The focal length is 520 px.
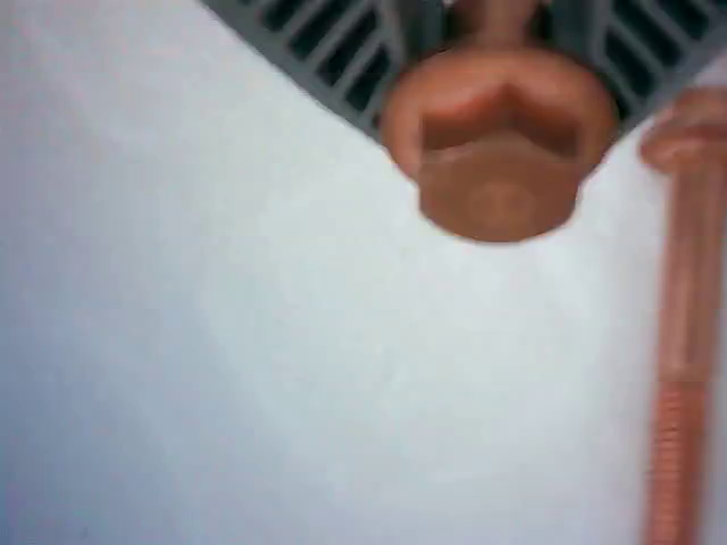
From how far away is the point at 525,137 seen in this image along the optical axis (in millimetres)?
68

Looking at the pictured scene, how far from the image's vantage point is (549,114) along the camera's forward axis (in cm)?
6.9

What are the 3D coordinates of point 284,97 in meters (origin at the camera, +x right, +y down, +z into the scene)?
(-0.020, -0.052, 0.158)

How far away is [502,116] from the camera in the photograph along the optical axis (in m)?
0.07

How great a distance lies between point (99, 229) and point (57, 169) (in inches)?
0.90

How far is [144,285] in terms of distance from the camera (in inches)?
7.36

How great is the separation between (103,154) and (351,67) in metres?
0.12

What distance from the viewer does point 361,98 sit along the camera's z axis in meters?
0.08

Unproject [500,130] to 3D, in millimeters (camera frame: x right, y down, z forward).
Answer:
(20, -18, 68)

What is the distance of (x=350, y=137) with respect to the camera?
0.16 metres

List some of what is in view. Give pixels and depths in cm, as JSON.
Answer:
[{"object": "bolt", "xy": [498, 158], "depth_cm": 7.0}]

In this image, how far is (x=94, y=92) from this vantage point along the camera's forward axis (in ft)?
0.52

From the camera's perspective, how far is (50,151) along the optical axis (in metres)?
0.17
